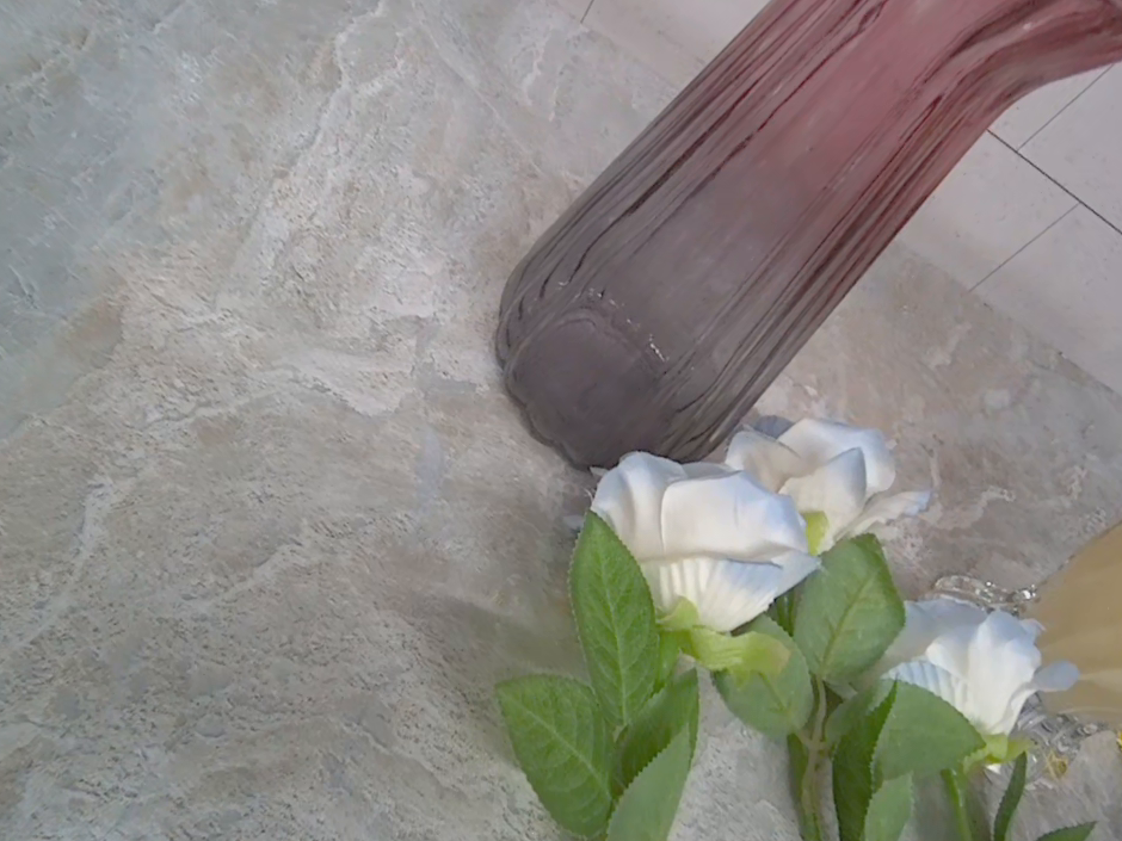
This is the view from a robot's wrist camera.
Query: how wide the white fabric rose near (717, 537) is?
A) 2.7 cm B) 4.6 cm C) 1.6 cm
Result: B) 4.6 cm
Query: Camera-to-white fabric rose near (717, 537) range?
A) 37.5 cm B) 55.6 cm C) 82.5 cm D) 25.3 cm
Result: D) 25.3 cm
